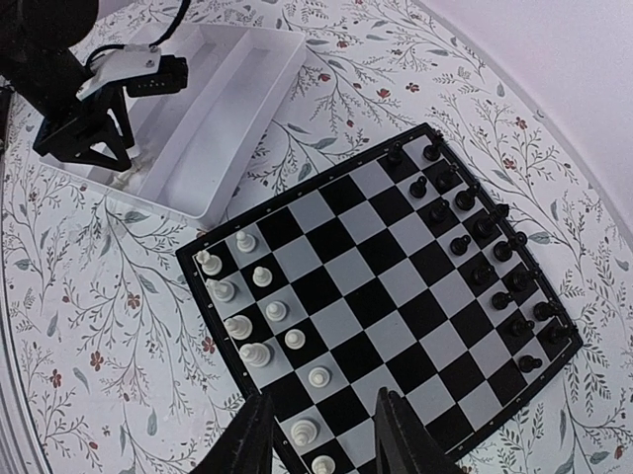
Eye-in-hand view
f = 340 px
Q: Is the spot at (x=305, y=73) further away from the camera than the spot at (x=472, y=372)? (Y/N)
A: Y
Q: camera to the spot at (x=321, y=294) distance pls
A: 26.8 centimetres
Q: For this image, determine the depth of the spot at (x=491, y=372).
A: 24.0 centimetres
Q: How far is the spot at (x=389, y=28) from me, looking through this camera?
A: 42.0 centimetres
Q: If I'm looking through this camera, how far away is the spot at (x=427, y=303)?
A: 26.3 centimetres
